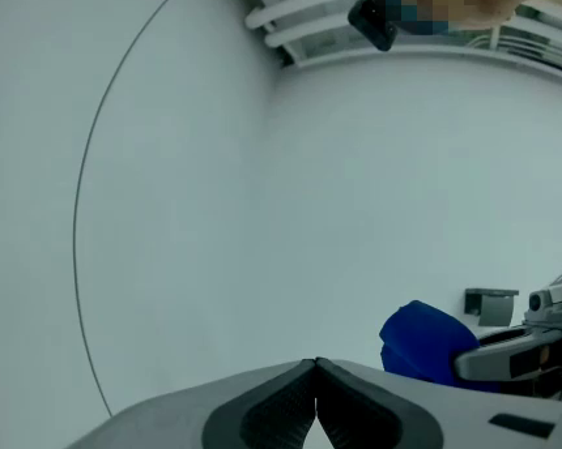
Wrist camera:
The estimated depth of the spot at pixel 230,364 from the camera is 84.9 centimetres.
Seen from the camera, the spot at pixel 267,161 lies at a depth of 112.4 centimetres.
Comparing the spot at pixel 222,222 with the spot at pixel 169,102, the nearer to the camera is the spot at pixel 169,102.
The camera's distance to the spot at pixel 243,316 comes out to 89.7 centimetres.
